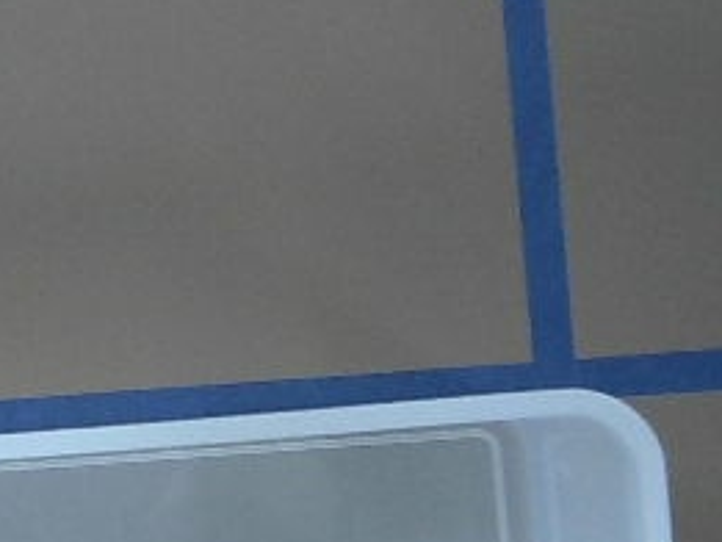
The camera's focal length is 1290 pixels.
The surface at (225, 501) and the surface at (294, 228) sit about 70 mm from each other.
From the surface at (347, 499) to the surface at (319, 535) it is 11 mm.
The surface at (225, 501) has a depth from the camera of 316 mm.
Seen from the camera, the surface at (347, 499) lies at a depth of 316 mm.
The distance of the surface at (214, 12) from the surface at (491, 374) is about 112 mm.
